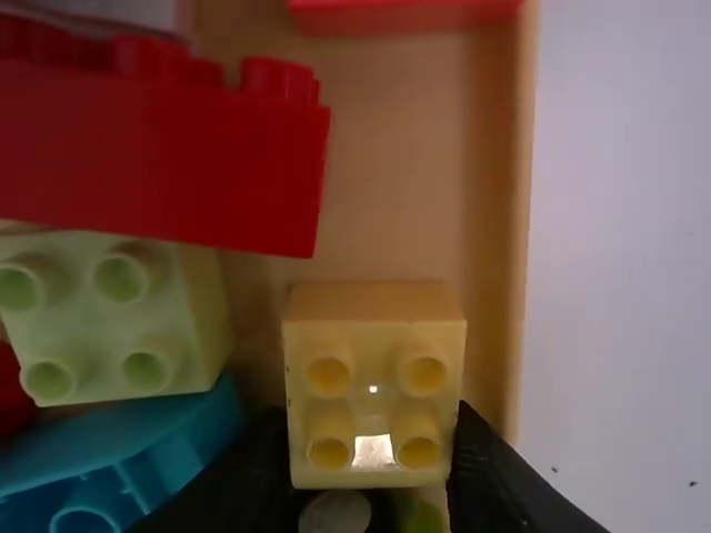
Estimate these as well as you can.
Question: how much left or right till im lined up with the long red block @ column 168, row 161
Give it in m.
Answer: Left by 0.025 m

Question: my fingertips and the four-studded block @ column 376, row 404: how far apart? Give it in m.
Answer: ~0.020 m

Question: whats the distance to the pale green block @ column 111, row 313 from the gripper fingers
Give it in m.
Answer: ~0.056 m

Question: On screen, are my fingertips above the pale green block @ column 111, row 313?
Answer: No

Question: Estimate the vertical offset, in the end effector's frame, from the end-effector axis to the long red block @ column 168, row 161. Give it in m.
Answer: Up by 0.061 m

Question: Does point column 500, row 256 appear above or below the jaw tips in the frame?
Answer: Above

